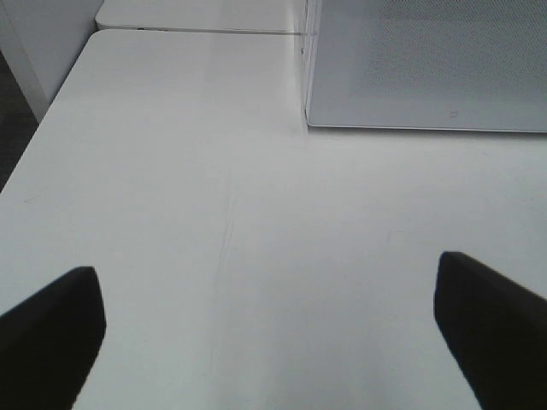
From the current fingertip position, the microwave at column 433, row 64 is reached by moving 18 cm to the right, 3 cm up and 38 cm forward.
